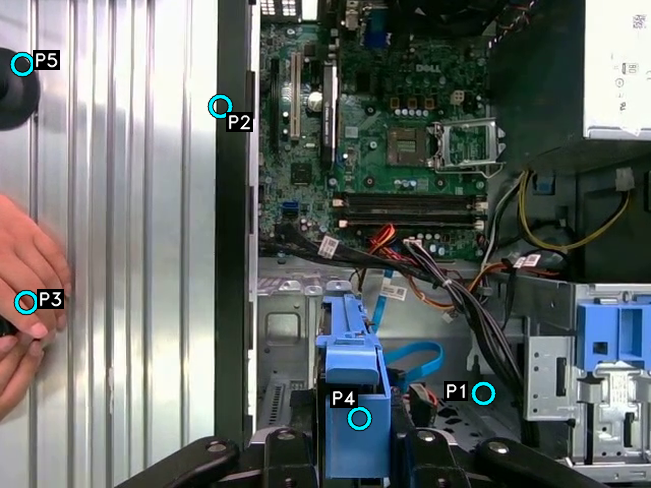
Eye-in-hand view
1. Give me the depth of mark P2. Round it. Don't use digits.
twenty-six centimetres
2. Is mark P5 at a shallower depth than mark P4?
no
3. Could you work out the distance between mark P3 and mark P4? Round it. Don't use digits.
thirty-eight centimetres
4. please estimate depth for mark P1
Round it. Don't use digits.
forty-three centimetres
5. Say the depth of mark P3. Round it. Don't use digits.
thirty-seven centimetres
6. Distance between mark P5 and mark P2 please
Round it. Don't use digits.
thirty-one centimetres
